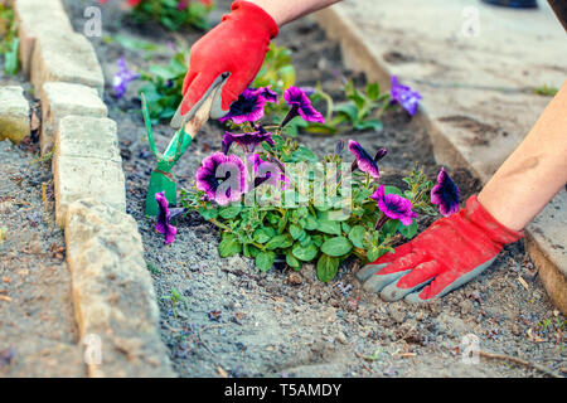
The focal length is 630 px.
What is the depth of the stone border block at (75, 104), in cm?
227.7
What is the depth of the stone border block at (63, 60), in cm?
265.4
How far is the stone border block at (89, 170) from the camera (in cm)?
197.2
